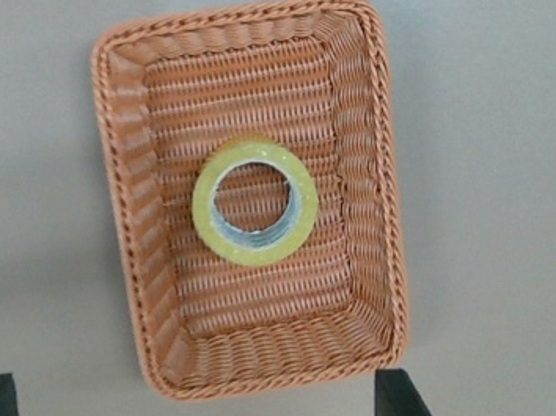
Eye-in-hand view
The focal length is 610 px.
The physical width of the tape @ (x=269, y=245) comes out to 0.109m.
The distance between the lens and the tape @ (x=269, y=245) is 0.555m.
